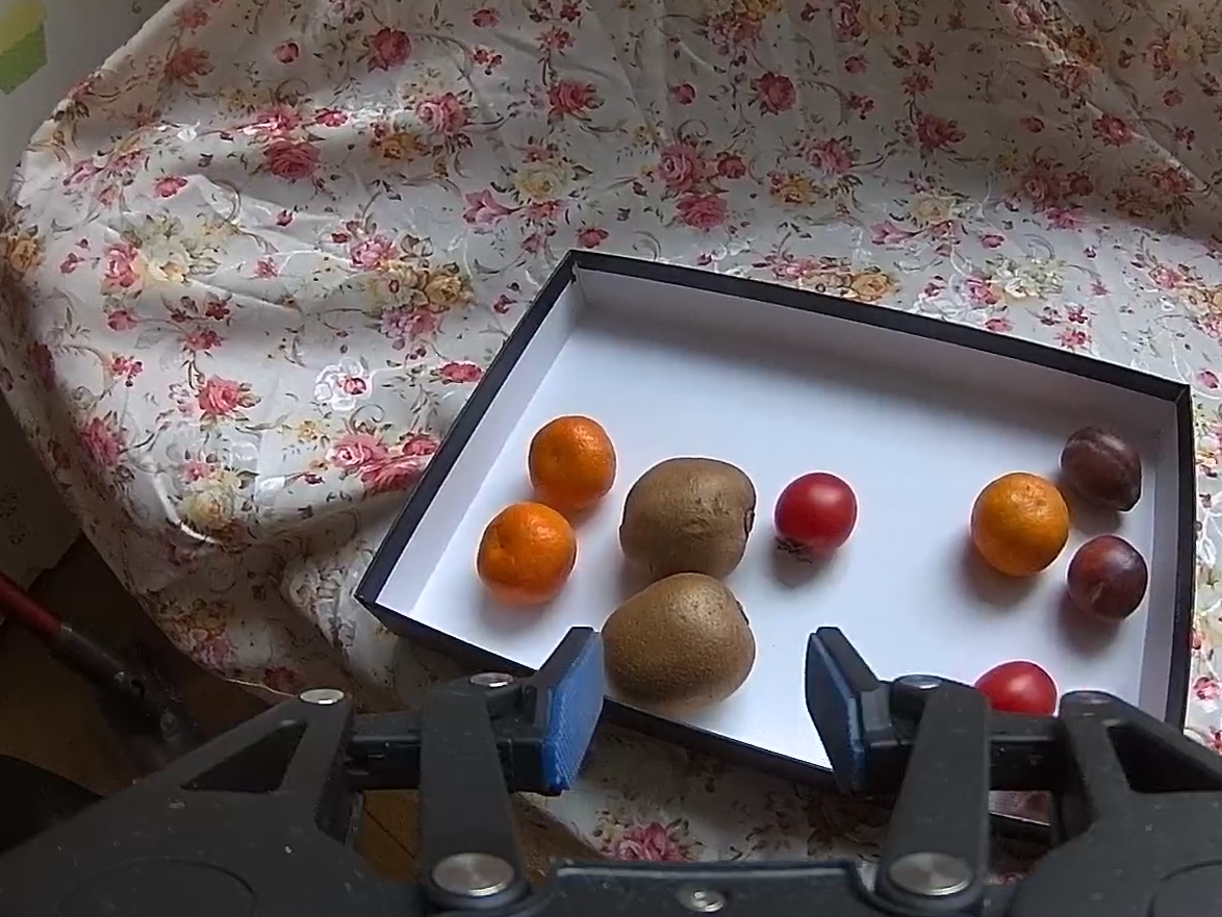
### With 12 o'clock as straight ahead, which is closer to the direction of the cherry tomato at pixel [815, 511] for a viewer in front of the camera looking back at it: 3 o'clock or 9 o'clock?
(A) 3 o'clock (B) 9 o'clock
(B)

### If this photo were rotated 180 degrees, would the cherry tomato at pixel [815, 511] end up left of centre?
(A) no (B) yes
(B)

